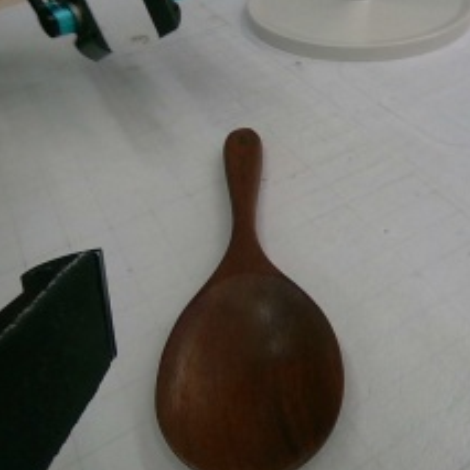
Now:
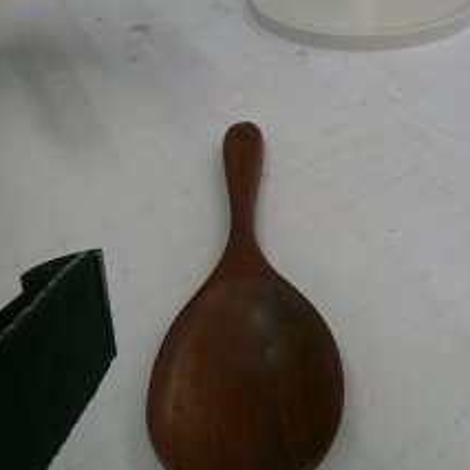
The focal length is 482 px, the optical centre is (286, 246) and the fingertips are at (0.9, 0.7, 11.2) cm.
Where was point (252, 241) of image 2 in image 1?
[254, 241]
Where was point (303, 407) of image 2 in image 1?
[305, 394]
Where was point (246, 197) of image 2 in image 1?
[247, 199]
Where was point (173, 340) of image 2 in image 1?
[179, 334]
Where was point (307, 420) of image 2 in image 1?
[309, 407]
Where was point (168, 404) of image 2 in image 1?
[176, 394]
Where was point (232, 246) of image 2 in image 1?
[234, 245]
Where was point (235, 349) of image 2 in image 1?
[239, 342]
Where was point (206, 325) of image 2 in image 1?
[210, 320]
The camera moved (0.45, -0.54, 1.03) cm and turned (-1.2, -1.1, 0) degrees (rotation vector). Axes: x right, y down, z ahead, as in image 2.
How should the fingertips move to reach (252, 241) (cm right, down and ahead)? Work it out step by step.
In image 1: (254, 241)
Lens distortion: small
Without the rotation = (254, 241) rotated by (1.2, 1.1, 0) degrees = (263, 231)
Parallax in x = 263 - 252 = 11 px
Pixels from centre = 263 - 286 = -23 px
Depth = (focal length · move right - pixels from centre · move ahead) / parallax = (482 · 0.45 - (-23) · 1.03) / 11 = (216.9 - (-23.69)) / 11 = 240.59 / 11 = 21.9 cm
Right of the camera = (x - centre x) · depth / focal length = (252 - 286) · 21.9 / 482 = -1.5 cm
Down from the camera = (y - centre y) · depth / focal length = (241 - 246) · 21.9 / 482 = -0.2 cm
Offset = (right, down, depth) - fingertips = (-1.5, -0.2, 21.9) - (0.9, 0.7, 11.2) = (-2.4, -0.9, 10.7) cm
Would closing now pinch that exact spot? no
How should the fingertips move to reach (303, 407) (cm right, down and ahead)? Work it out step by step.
In image 1: (305, 394)
Lens distortion: small
Without the rotation = (305, 394) rotated by (1.2, 1.1, 0) degrees = (314, 383)
Parallax in y = 383 - 407 = -24 px
Pixels from centre = 383 - 246 = 137 px
Depth = (focal length · move down - pixels from centre · move ahead) / parallax = (482 · (-0.54) - 137 · 1.03) / (-24) = (-260.28 - 141.11) / (-24) = -401.39 / (-24) = 16.7 cm
Right of the camera = (x - centre x) · depth / focal length = (303 - 286) · 16.7 / 482 = 0.6 cm
Down from the camera = (y - centre y) · depth / focal length = (407 - 246) · 16.7 / 482 = 5.6 cm
Offset = (right, down, depth) - fingertips = (0.6, 5.6, 16.7) - (0.9, 0.7, 11.2) = (-0.3, 4.9, 5.5) cm
Would closing now pinch that exact spot? no
